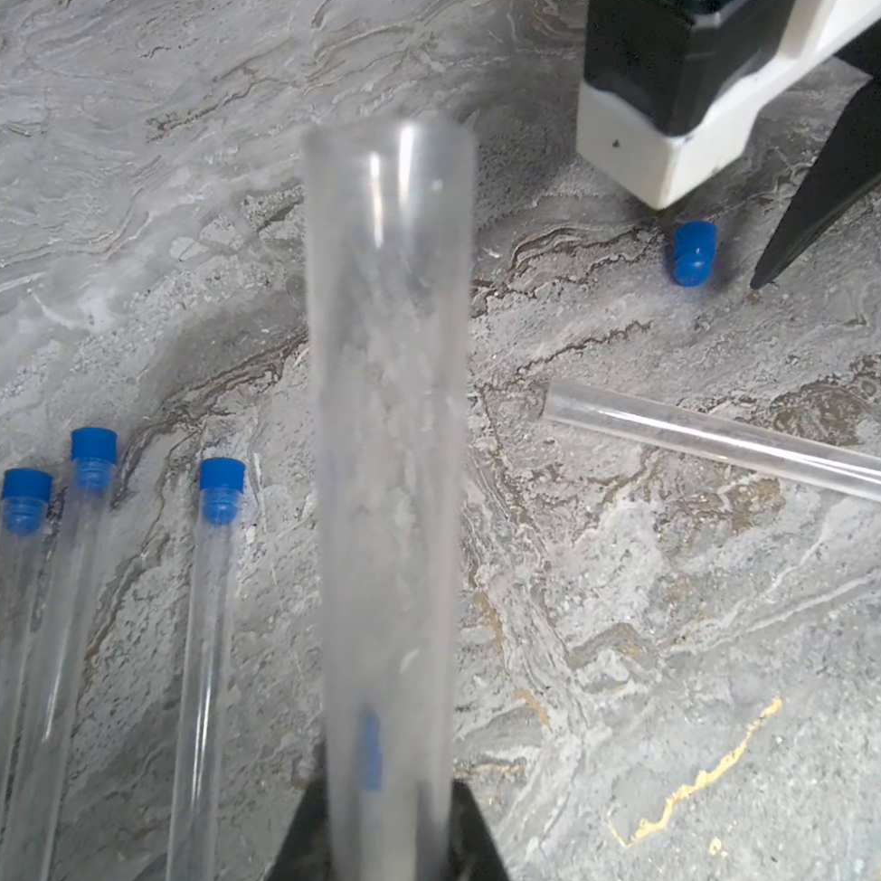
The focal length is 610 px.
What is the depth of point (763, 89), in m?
0.13
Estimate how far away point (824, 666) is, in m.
0.20
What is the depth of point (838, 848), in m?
0.18
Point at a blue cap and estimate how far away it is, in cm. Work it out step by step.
Location: (222, 500)
Endpoints: (222, 458), (222, 525)
Apparent span = 525 - 458 = 67 px
True span ~ 2.3 cm
Depth = focal length * true span / apparent span = 610 * 2.3 / 67 = 20.9 cm
